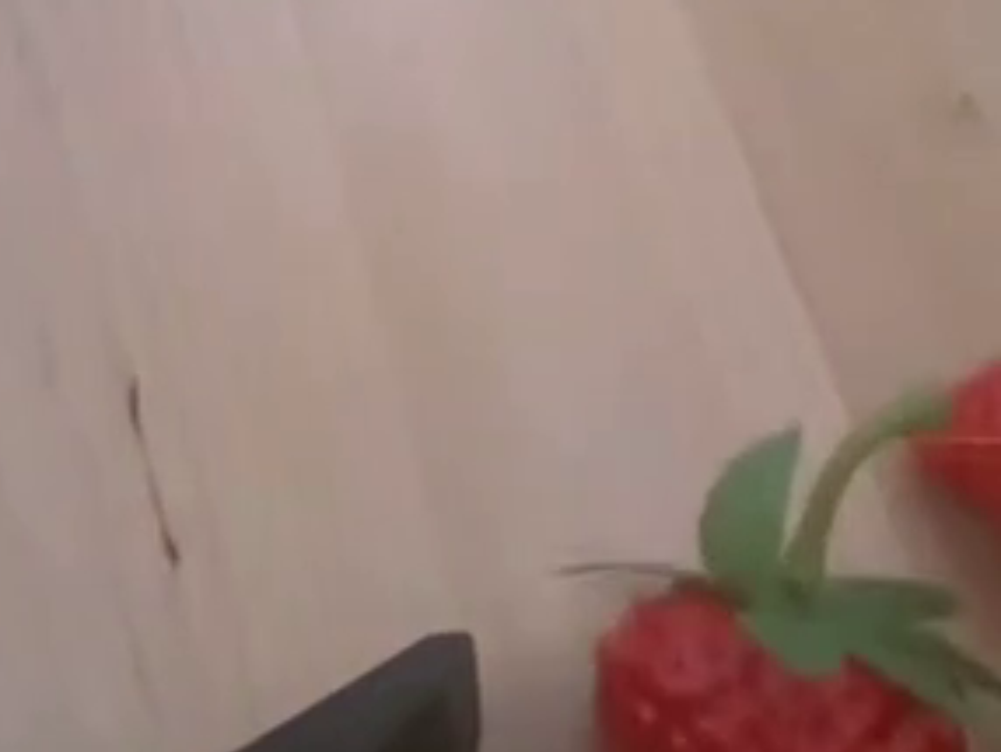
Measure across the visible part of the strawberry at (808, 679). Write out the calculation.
True size ≈ 3.2 cm
Endpoints: (600, 739), (946, 640)
Apparent size = √((946 − 600)² + (739 − 640)²) = 360 px
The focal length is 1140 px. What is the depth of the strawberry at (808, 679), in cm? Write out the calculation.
Distance = focal length × true size ÷ apparent size = 1140 × 3.2 ÷ 360 = 10.1 cm
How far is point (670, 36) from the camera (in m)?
0.147
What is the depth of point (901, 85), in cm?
14.8
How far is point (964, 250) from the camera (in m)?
0.141
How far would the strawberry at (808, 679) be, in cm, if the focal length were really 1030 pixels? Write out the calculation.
Distance = focal length × true size ÷ apparent size = 1030 × 3.2 ÷ 360 = 9.2 cm
